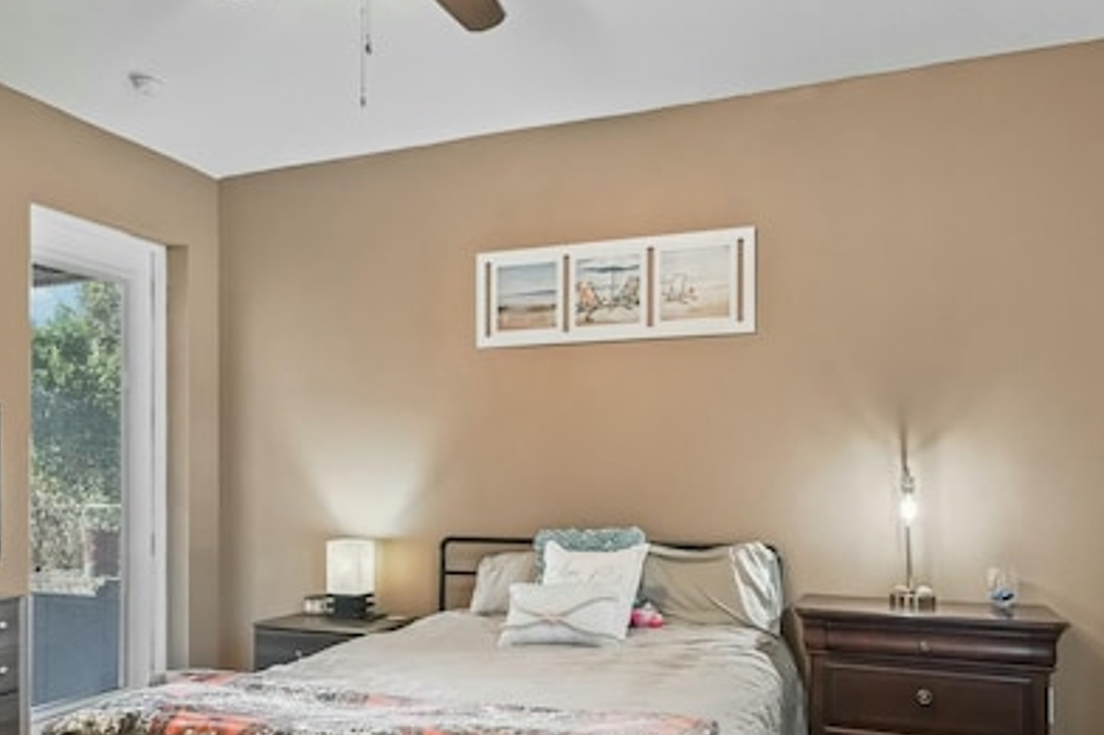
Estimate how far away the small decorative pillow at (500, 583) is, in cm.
400.0
